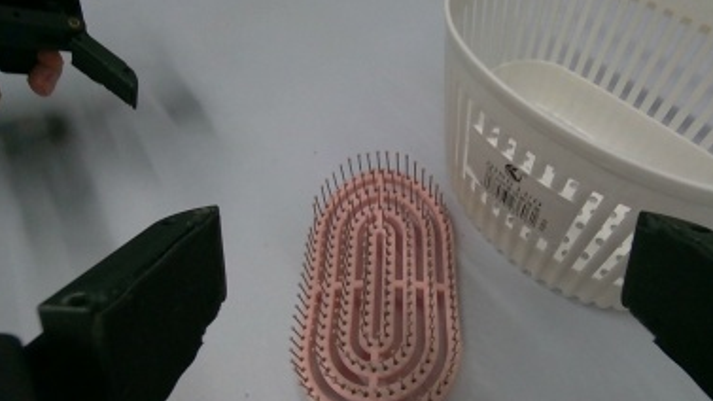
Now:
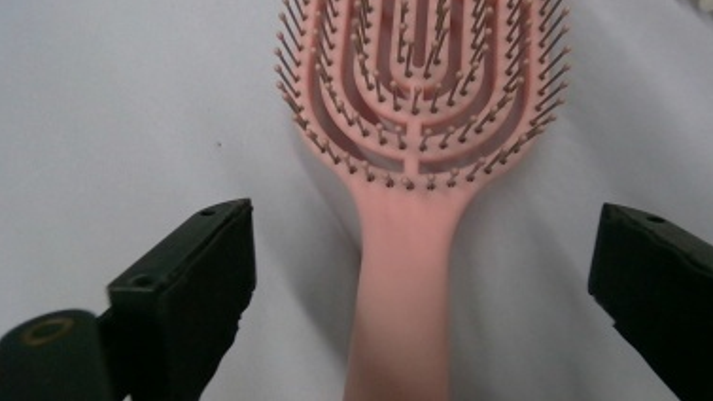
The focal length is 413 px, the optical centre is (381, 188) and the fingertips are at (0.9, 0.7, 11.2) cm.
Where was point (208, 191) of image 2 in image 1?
out of view
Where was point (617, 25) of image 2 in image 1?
[501, 299]
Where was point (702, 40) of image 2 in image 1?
[556, 306]
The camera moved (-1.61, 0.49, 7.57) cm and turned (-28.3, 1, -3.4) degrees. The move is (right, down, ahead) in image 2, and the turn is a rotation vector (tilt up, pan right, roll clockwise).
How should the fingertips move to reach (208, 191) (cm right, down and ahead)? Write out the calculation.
In image 1: out of view, so can't triangulate
Depth by eye ≈ 11.9 cm
Right of the camera = (x - centre x) * depth / focal length = (208 - 381) * 11.9 / 413 = -5.0 cm
Down from the camera = (y - centre y) * depth / focal length = (191 - 188) * 11.9 / 413 = 0.1 cm
Offset = (right, down, depth) - fingertips = (-5.0, 0.1, 11.9) - (0.9, 0.7, 11.2) = (-5.9, -0.6, 0.7) cm
Between the fingers? no
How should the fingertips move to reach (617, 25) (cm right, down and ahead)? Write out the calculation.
In image 1: (501, 299)
Lens distortion: small
With the camera's turn undone = (501, 299) rotated by (28.3, -1, 3.4) degrees = (491, 97)
Disparity in x = 491 - 617 = -126 px
Pixels from centre = 491 - 381 = 110 px
Depth = (focal length * move right - pixels from centre * move ahead) / disparity = (413 * (-1.61) - 110 * 7.57) / (-126) = (-664.93 - 832.7) / (-126) = -1497.63 / (-126) = 11.9 cm
Right of the camera = (x - centre x) * depth / focal length = (617 - 381) * 11.9 / 413 = 6.8 cm
Down from the camera = (y - centre y) * depth / focal length = (25 - 188) * 11.9 / 413 = -4.7 cm
Offset = (right, down, depth) - fingertips = (6.8, -4.7, 11.9) - (0.9, 0.7, 11.2) = (5.9, -5.4, 0.7) cm
Between the fingers? no
